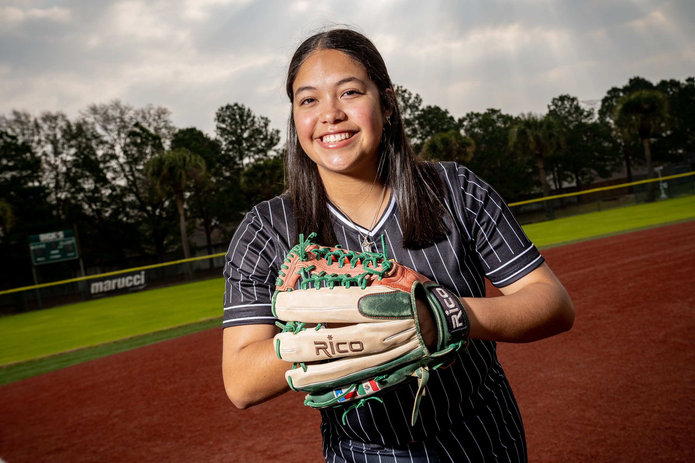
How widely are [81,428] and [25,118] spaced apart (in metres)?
38.0

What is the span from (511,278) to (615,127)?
125 ft

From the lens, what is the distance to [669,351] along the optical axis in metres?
4.79

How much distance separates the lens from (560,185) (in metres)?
53.2

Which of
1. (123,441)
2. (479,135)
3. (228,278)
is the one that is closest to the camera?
(228,278)

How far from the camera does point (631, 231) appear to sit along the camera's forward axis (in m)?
15.5

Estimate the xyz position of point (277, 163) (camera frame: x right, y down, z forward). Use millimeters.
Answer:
(-4816, -4641, 34895)

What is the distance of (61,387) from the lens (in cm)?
664

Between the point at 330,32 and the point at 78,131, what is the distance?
41.3 meters

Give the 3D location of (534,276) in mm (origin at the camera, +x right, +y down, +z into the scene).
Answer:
(526, 126, 1439)

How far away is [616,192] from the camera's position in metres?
38.3

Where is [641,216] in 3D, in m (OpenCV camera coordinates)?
(11.04, -0.57, 19.30)

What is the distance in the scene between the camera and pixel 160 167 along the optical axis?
29791mm

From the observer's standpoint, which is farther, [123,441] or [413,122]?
[413,122]

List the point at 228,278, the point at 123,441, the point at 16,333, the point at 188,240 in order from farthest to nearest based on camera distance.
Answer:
the point at 188,240, the point at 16,333, the point at 123,441, the point at 228,278

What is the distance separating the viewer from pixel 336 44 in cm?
155

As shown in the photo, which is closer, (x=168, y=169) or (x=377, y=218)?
(x=377, y=218)

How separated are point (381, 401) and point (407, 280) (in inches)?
15.7

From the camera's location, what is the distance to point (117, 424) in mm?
4957

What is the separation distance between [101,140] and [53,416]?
122ft

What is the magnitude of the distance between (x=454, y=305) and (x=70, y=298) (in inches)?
935

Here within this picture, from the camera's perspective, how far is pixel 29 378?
748 centimetres

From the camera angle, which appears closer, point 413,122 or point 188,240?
point 188,240
